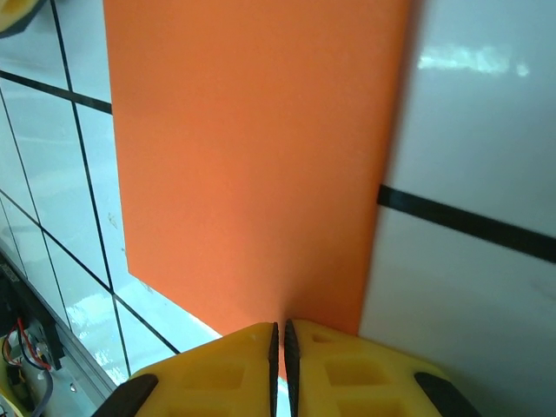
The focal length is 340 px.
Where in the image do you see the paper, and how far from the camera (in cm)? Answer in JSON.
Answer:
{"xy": [253, 156], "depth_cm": 7.8}

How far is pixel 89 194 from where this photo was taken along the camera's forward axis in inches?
6.18

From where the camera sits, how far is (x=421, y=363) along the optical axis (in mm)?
65

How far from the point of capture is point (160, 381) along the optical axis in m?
0.061

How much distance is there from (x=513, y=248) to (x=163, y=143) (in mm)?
87

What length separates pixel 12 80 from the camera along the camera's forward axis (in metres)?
0.175

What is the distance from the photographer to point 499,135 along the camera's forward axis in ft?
0.160

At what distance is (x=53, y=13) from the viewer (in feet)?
0.404

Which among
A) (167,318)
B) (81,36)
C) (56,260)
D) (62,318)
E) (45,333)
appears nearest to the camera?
(81,36)

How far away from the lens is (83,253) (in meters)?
0.192

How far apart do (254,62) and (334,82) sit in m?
0.019

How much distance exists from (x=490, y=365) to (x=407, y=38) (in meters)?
0.058

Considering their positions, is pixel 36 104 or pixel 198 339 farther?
pixel 36 104

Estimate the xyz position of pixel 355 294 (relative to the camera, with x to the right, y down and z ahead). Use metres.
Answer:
(0.017, 0.018, 0.073)

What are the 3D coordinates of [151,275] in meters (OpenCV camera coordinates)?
(-0.049, 0.025, 0.133)

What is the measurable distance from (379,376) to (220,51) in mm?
76

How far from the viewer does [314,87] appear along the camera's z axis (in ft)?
0.208

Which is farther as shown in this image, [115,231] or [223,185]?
[115,231]
